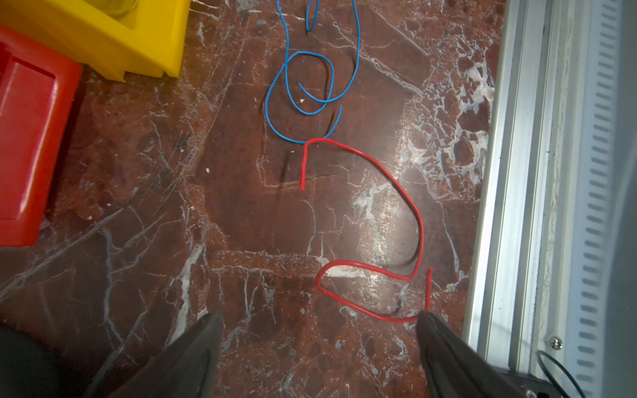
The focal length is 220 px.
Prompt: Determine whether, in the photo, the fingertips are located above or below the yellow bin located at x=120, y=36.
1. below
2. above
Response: 1. below

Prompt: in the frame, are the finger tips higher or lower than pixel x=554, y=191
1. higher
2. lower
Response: 2. lower

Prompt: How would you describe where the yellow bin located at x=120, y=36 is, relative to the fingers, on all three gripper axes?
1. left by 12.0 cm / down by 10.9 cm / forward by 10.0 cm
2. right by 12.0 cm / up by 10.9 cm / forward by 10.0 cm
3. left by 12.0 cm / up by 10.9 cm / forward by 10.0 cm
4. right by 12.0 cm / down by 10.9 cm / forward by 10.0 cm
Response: 3. left by 12.0 cm / up by 10.9 cm / forward by 10.0 cm

